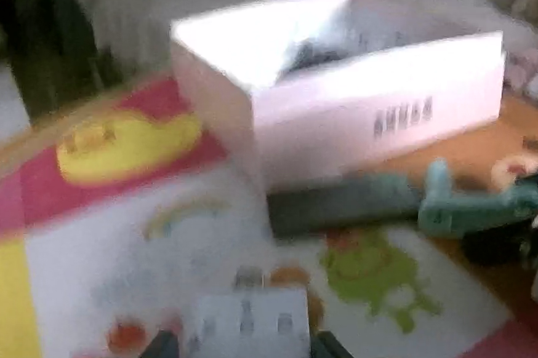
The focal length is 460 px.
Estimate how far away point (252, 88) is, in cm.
22.9
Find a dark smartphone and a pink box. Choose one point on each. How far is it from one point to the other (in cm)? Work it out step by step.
Dark smartphone: pixel (357, 200), depth: about 24.5 cm
Pink box: pixel (426, 81), depth: about 26.3 cm
Offset in the image plane: about 9.4 cm
Depth offset = 26.3 - 24.5 = 1.8 cm
Straight-line distance = sqrt(offset in the image plane^2 + depth offset^2) = sqrt(9.4^2 + 1.8^2) = 9.6 cm
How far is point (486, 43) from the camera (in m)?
0.265
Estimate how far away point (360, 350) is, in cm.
17.8
